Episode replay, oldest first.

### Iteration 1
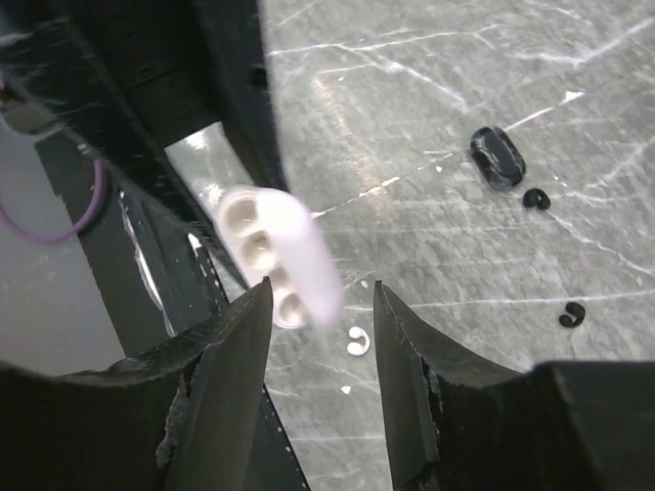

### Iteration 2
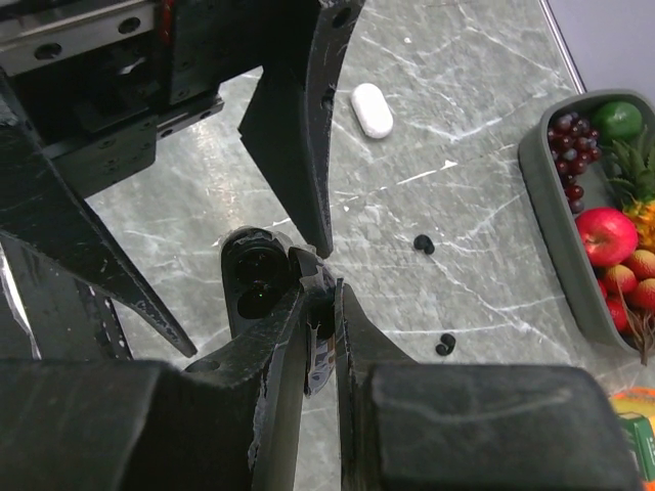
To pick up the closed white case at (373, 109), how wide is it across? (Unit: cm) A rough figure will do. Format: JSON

{"estimate_cm": 4}

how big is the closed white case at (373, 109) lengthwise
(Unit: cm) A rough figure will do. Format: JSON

{"estimate_cm": 7}

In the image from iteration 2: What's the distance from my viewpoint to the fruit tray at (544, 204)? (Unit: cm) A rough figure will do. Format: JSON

{"estimate_cm": 54}

